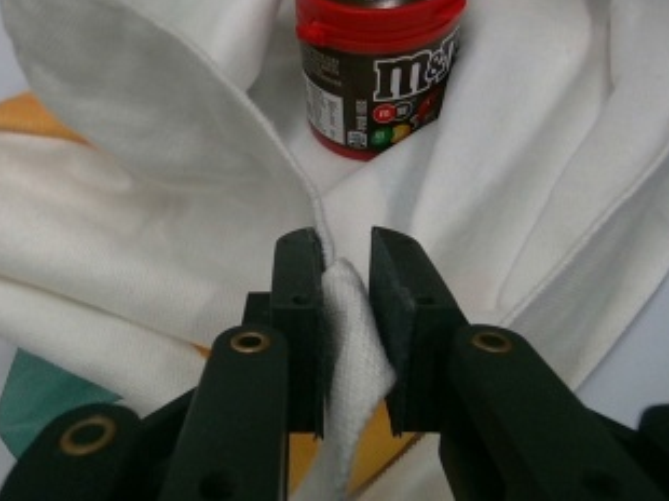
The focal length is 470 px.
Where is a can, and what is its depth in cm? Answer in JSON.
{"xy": [376, 29], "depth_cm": 15.8}
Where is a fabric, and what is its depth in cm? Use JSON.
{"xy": [91, 245], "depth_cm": 11.5}
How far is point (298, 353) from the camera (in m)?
0.07
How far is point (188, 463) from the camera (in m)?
0.05
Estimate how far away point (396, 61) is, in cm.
16.8
